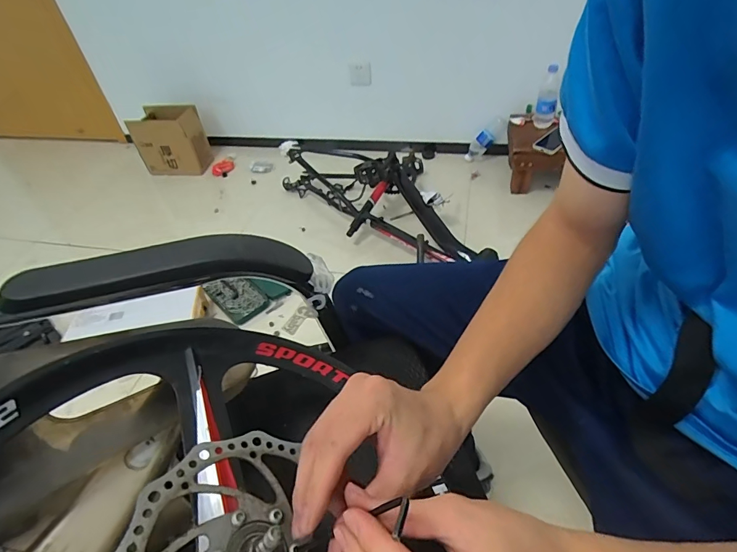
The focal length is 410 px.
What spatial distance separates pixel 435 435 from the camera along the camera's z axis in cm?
27.0

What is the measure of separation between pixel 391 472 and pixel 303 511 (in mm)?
57

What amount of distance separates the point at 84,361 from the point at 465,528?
304mm

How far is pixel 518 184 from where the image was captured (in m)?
1.504

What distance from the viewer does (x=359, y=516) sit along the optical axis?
0.213 metres

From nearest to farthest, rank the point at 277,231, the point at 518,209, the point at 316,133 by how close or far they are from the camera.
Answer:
the point at 277,231, the point at 518,209, the point at 316,133

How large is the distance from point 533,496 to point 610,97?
0.837 m

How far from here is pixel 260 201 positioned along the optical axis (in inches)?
63.94

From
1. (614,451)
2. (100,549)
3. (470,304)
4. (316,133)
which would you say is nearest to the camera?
(100,549)

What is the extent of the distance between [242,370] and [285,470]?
0.142m

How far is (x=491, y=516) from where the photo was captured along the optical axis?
0.220m

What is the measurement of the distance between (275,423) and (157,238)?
1.337 metres

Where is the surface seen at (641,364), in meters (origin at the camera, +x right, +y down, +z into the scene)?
(0.275, 0.089, 0.413)

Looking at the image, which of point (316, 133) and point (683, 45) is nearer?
point (683, 45)

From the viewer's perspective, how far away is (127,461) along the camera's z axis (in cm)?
33.1

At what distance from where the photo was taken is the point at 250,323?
1172 millimetres

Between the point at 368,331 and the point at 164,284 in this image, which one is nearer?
the point at 164,284

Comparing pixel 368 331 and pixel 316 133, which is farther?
pixel 316 133

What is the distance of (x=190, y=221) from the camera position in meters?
1.527

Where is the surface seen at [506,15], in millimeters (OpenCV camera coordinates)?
(455, -859, 1348)

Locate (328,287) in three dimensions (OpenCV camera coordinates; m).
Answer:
(-0.046, 0.013, 0.474)

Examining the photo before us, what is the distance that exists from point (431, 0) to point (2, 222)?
5.247 ft

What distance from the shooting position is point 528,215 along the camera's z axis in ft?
5.549
